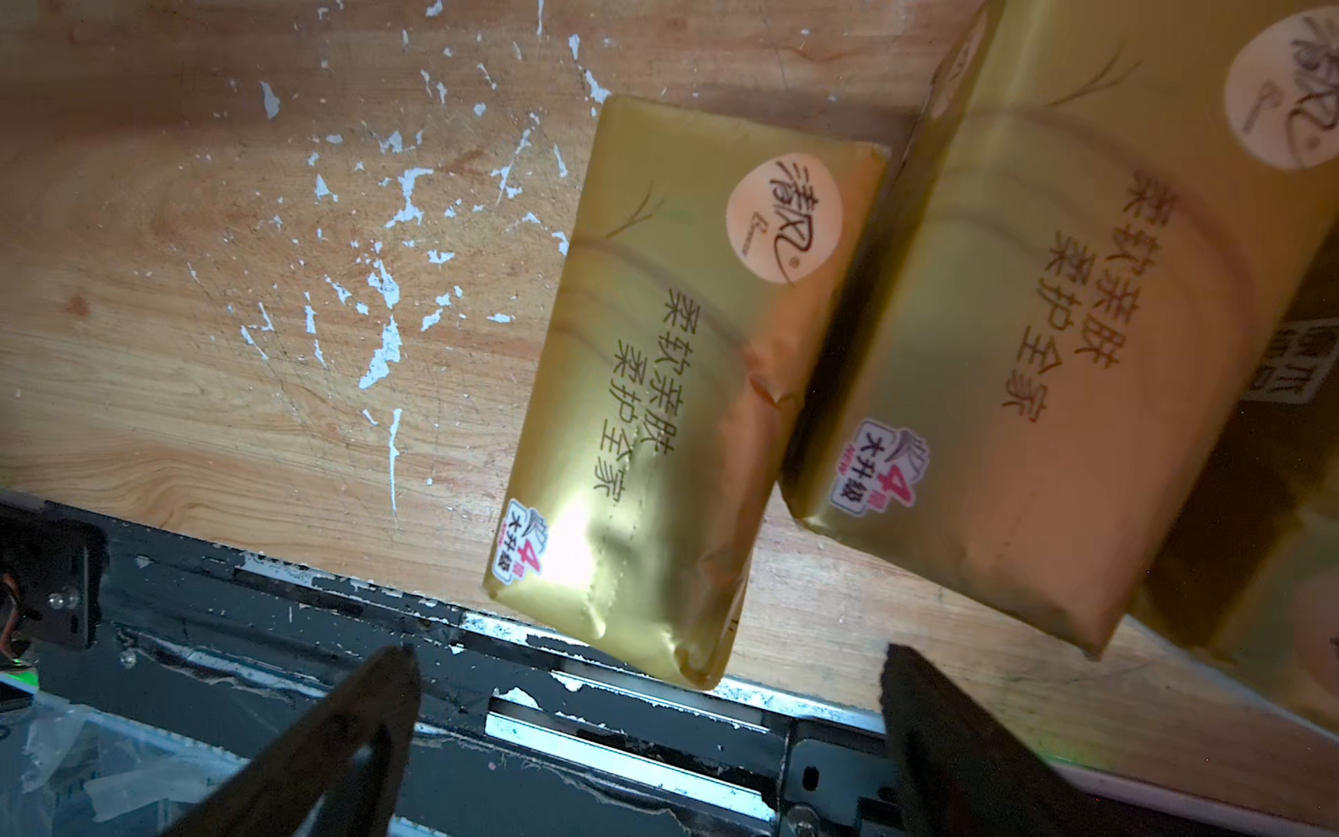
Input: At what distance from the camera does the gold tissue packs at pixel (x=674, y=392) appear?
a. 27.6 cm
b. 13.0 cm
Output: b.
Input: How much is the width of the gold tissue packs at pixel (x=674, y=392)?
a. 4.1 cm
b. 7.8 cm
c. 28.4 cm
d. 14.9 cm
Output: b.
